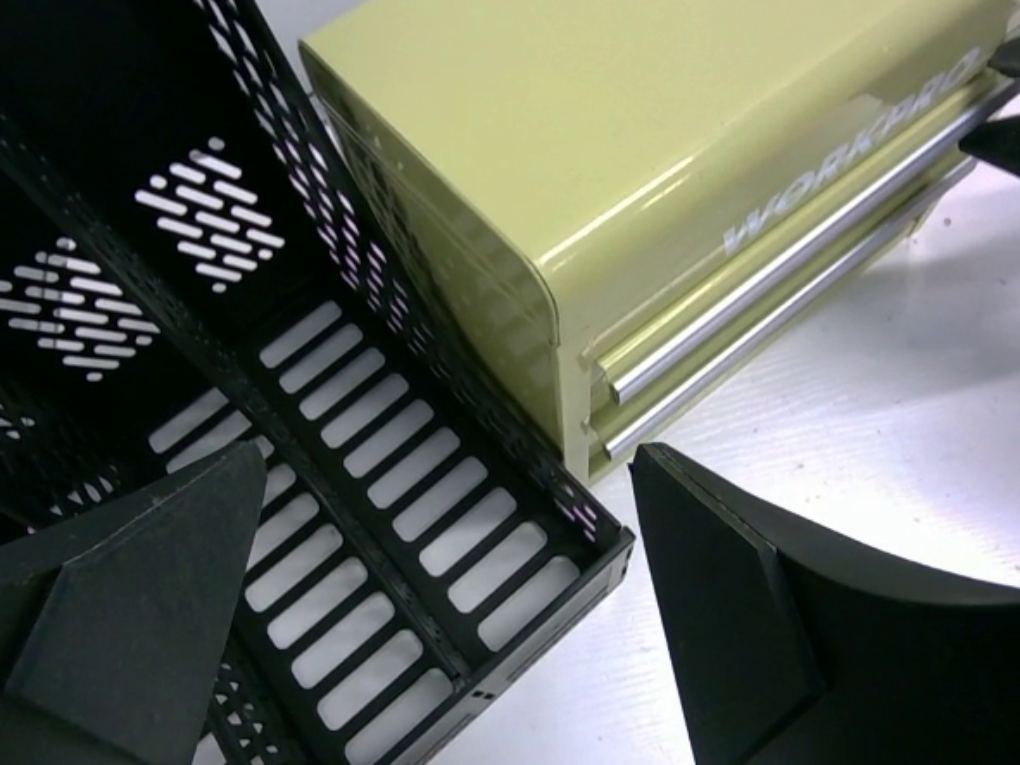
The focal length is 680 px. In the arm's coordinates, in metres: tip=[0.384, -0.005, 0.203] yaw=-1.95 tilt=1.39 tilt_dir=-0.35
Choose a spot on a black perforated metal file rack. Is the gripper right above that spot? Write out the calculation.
Black perforated metal file rack: pixel (144, 344)
Where the gripper would land: (523, 619)
Error right in the image ≈ -0.199 m
Error up in the image ≈ 0.141 m
Image right, in the arm's axes = (cos(yaw), sin(yaw)) = (cos(-1.95), sin(-1.95)) = (-0.370, -0.929)
Image up, in the arm's axes = (-sin(yaw), cos(yaw)) = (0.929, -0.370)
Move = error right · image right + error up · image up = -0.199 · (-0.370, -0.929) + 0.141 · (0.929, -0.370) = (0.205, 0.133) m
New position = tip + move = (0.384, -0.005) + (0.205, 0.133) = (0.589, 0.128) m
Distance to move = √(0.205² + 0.133²) = 0.244 m
Lined up (within 0.02 m)? 0.244 ≥ 0.02, so no
